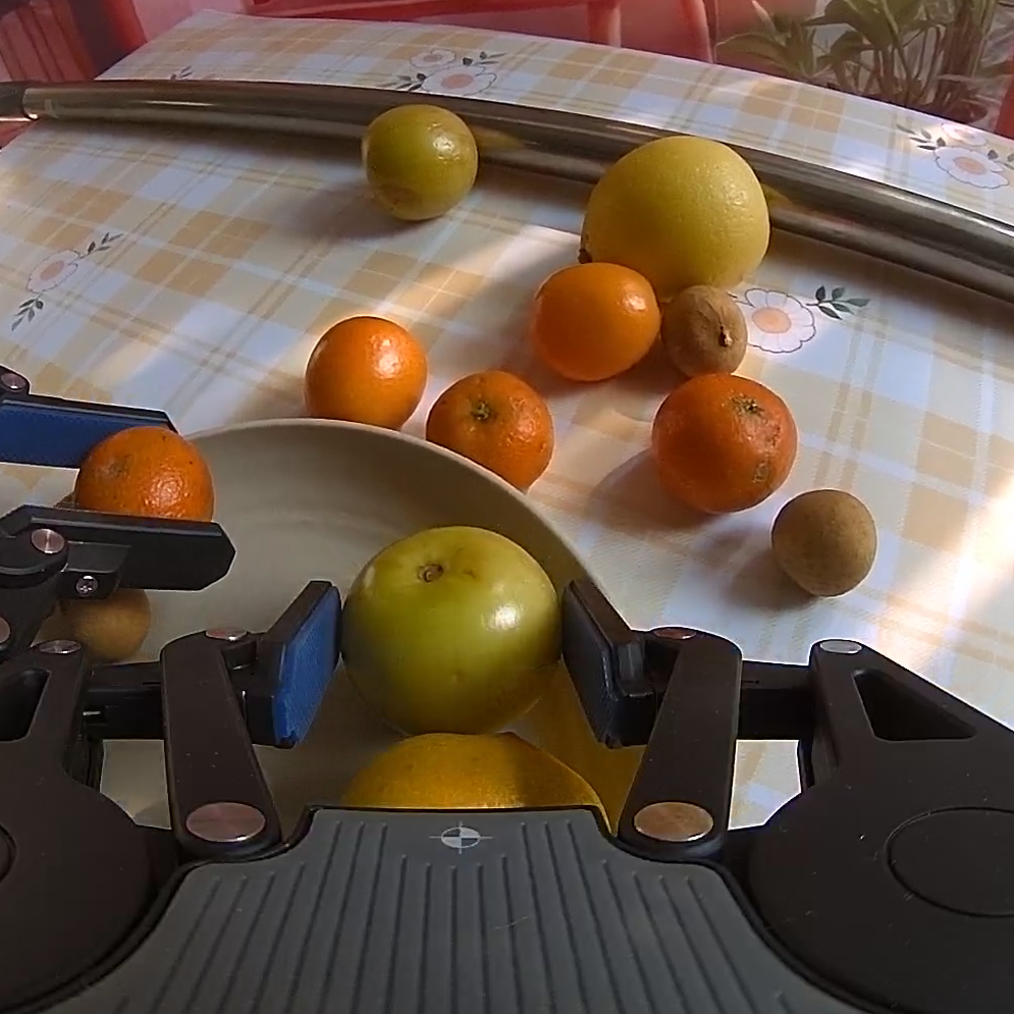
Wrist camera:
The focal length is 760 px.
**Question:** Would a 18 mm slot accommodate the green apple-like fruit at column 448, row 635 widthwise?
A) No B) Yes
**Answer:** A

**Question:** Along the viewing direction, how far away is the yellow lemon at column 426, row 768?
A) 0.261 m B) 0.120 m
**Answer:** B

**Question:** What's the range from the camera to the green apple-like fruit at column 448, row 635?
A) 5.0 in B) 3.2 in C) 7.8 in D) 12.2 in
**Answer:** A

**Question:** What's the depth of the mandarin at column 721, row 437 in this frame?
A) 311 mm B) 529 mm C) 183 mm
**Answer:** C

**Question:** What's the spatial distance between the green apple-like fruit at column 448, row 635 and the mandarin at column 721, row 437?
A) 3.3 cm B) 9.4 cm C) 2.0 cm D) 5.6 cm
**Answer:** B

